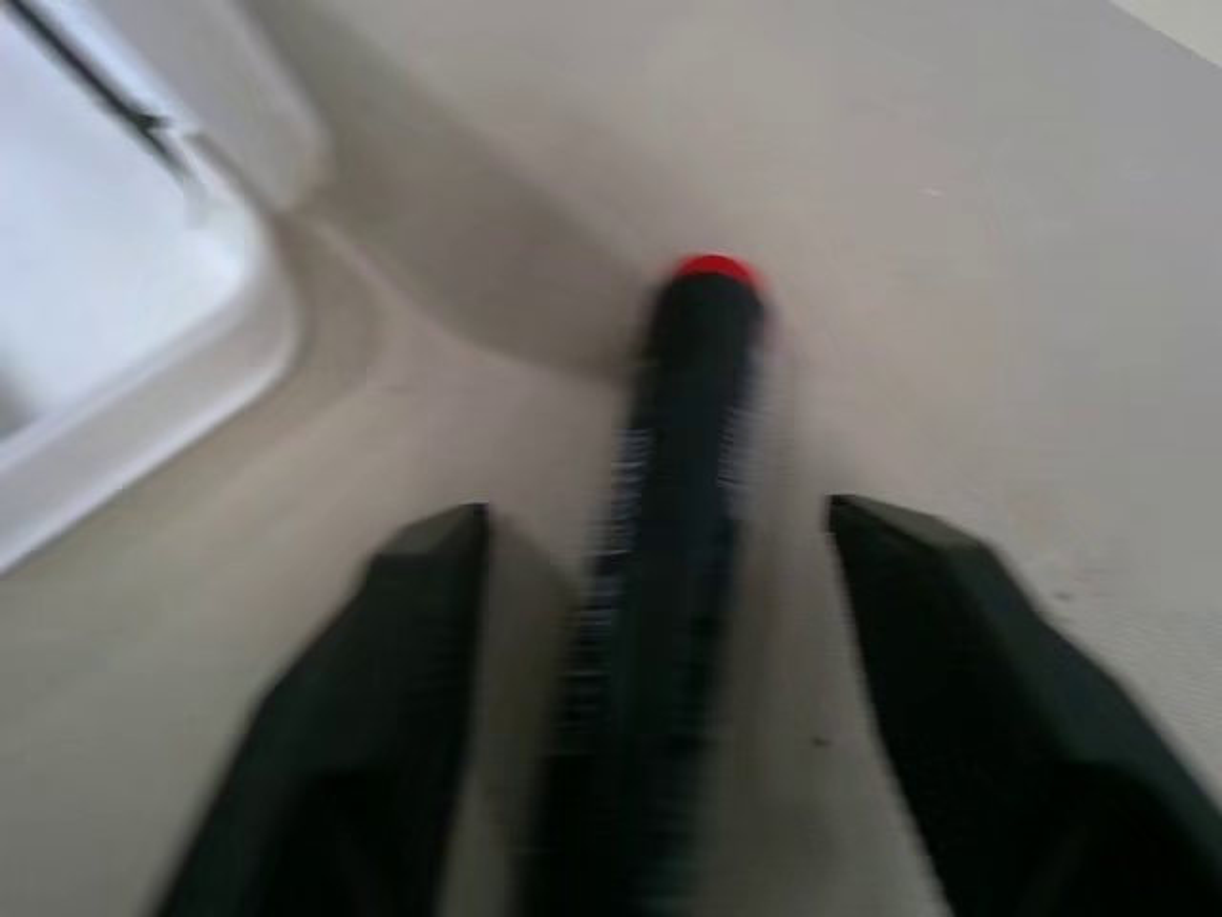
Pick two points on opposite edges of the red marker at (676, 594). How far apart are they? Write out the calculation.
Physical size ≈ 1.7 cm
Endpoints: (595, 579), (732, 605)
Size in the image = sqrt((732 - 595)^2 + (605 - 579)^2) = 139 px
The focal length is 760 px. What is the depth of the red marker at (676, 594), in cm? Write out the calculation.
Distance = focal length * physical size / size in the image = 760 * 1.7 / 139 = 9.3 cm
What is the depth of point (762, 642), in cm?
9.6
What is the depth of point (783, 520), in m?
0.104
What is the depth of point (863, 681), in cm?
8.9
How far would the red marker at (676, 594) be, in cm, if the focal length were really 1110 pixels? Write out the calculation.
Distance = focal length * physical size / size in the image = 1110 * 1.7 / 139 = 13.6 cm
